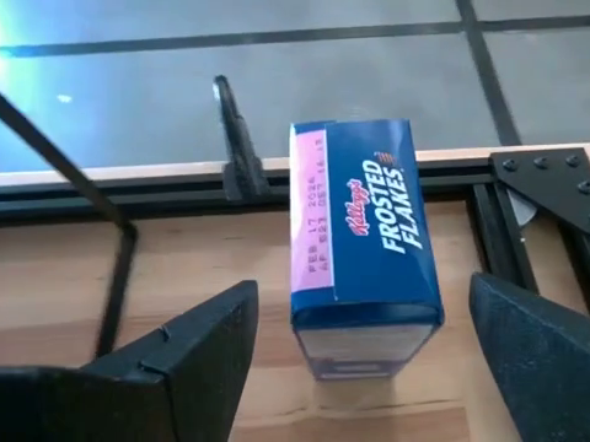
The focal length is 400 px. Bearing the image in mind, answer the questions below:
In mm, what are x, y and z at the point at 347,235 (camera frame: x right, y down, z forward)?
(16, 4, 118)

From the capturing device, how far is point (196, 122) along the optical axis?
4.781ft

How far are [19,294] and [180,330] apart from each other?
24.4 cm

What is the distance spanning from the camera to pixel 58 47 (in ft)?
5.740

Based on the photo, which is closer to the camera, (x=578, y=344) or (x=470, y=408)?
(x=578, y=344)

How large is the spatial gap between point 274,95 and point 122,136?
558 mm

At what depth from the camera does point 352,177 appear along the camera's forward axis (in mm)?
128

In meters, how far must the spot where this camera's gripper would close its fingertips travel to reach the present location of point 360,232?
0.018

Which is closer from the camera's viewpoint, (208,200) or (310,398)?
(310,398)

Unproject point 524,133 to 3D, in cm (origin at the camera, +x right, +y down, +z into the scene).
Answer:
(77.1, -29.6, 128.1)

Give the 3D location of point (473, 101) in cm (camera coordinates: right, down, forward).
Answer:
(63.8, -42.7, 137.5)

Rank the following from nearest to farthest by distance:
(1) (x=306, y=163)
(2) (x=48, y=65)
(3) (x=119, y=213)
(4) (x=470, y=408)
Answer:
(1) (x=306, y=163), (4) (x=470, y=408), (3) (x=119, y=213), (2) (x=48, y=65)

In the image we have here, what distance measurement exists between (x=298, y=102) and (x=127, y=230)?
128.1cm

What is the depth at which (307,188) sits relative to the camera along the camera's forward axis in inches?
5.12

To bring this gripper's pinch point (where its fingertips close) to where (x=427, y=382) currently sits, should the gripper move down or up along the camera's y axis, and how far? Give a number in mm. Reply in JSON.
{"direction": "down", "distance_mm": 69}

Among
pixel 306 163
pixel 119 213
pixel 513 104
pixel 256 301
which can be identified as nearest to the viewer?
pixel 256 301

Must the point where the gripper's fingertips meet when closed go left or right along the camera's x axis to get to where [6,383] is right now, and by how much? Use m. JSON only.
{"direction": "left", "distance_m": 0.046}

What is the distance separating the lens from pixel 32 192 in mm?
272

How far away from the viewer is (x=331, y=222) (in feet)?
0.399

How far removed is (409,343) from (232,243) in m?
0.154

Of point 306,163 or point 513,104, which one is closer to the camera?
point 306,163

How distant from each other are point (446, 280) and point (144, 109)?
58.69 inches

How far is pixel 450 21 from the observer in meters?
1.596

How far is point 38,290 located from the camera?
263mm

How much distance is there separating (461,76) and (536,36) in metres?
0.394

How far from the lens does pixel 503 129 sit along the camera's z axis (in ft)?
4.265

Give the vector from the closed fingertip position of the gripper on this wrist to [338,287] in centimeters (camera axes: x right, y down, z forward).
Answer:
(-0.7, 0.0, 0.3)
